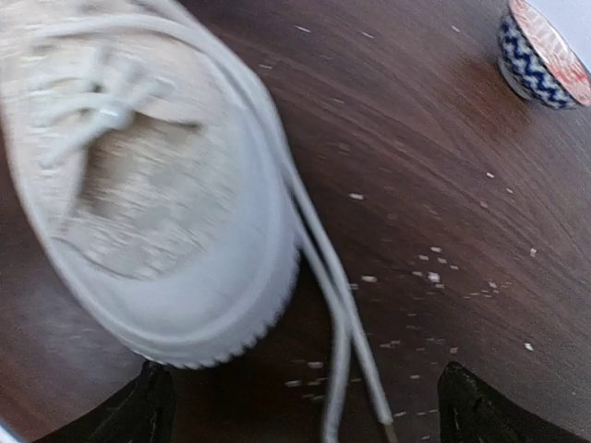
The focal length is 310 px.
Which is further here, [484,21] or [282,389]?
[484,21]

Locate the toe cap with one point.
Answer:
(175,277)

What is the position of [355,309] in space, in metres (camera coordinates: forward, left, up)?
(0.143, -0.026, -0.043)

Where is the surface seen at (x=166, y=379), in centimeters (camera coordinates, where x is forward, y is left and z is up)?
(9.3, 4.7, -5.6)

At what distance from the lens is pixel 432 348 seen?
14.8 cm

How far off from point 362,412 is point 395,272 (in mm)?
73

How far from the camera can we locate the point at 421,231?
163mm

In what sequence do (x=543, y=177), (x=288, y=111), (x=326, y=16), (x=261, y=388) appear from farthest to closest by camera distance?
(x=543, y=177), (x=326, y=16), (x=288, y=111), (x=261, y=388)

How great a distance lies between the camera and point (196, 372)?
0.390 feet

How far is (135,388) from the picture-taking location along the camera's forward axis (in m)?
0.074

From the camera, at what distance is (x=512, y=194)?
7.52 inches

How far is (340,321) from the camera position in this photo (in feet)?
0.460

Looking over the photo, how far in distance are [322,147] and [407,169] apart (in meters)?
0.051

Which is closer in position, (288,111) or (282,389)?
(282,389)

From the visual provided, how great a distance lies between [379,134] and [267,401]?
0.151 m

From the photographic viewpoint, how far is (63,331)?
0.351 ft

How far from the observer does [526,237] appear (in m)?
0.186

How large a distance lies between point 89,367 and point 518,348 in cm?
24.8
